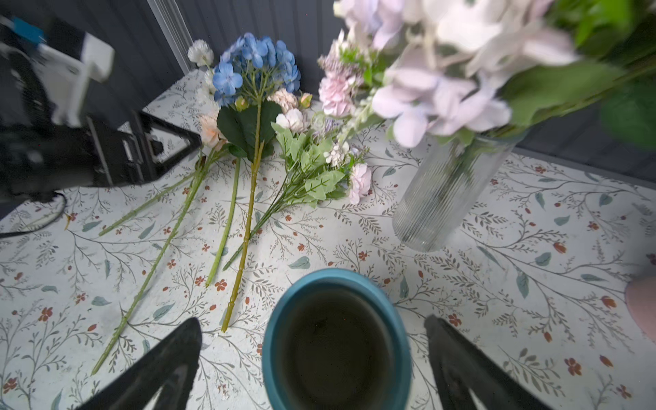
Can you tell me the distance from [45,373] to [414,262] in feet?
1.677

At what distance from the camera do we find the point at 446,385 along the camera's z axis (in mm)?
85

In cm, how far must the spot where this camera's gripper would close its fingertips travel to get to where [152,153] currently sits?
22.3

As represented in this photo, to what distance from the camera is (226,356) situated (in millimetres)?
294

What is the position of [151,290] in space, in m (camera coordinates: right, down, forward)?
(-0.249, 0.125, 0.343)

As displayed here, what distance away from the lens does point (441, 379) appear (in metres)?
0.088

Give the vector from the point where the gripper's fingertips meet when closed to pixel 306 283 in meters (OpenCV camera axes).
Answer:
(-0.007, -0.009, 0.030)

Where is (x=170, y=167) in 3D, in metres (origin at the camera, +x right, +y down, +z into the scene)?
(-0.157, -0.034, 0.245)

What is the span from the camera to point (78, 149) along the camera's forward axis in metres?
0.209

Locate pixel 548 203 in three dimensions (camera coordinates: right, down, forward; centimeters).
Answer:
(38.4, 0.3, 38.2)

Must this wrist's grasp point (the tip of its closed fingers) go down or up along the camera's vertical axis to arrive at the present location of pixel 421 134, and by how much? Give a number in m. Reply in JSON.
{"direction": "up", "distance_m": 0.083}

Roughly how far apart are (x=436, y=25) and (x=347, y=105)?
8.2 cm

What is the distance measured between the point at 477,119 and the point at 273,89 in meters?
0.430

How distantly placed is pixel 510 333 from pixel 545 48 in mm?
338

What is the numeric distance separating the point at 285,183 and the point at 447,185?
10.61 inches

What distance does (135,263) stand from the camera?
36.6 cm

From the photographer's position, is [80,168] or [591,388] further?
[591,388]

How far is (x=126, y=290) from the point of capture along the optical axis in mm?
344

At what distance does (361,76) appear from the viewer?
0.148 m

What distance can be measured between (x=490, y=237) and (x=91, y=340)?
592 mm

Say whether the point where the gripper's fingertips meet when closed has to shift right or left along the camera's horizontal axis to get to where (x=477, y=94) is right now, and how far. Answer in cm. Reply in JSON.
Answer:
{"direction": "right", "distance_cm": 6.5}

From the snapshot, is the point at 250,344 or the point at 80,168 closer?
the point at 80,168

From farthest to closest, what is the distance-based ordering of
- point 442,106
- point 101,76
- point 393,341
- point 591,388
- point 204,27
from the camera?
point 204,27 → point 591,388 → point 101,76 → point 393,341 → point 442,106

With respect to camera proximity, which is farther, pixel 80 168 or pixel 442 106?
pixel 80 168

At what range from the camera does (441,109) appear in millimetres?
96

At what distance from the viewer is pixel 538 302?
1.006ft

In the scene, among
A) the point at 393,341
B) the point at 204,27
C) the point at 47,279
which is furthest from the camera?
the point at 204,27
